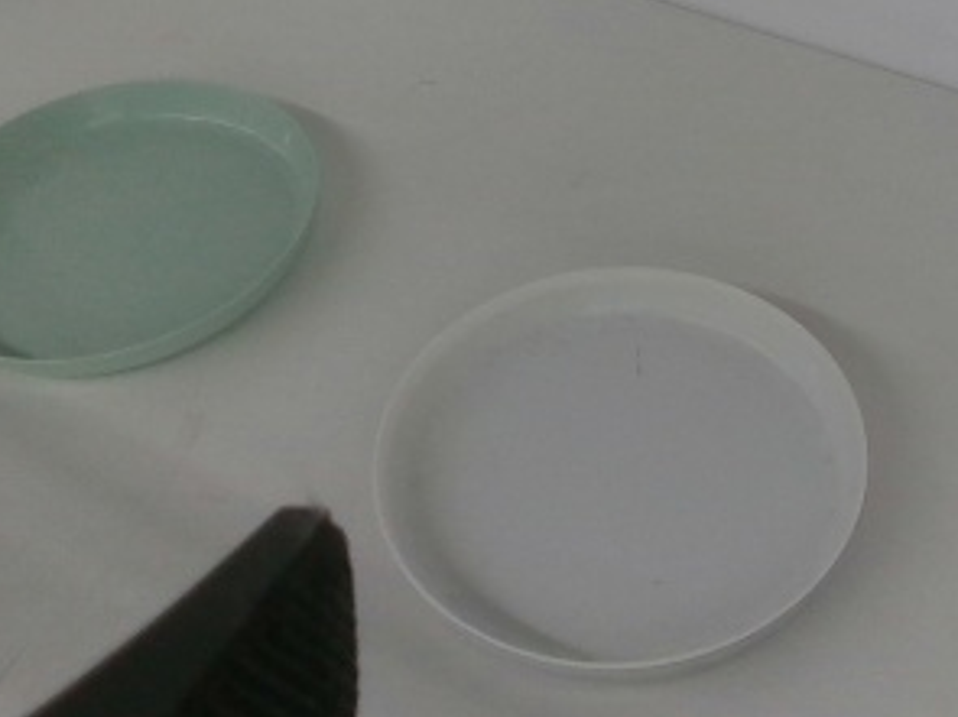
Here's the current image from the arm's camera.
Prompt: Seen from the camera, which is farther off, the green bowl located at (112, 222) or the white bowl located at (625, 462)? Return JSON.
Response: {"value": "green bowl"}

Prompt: For a 10 centimetres opening, is the white bowl located at (625, 462) narrow enough? Return JSON.
Response: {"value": false}

Prompt: need distance the green bowl located at (112, 222) to the white bowl located at (625, 462)
Measure in centimeters. Return JSON.
Response: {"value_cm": 28.1}

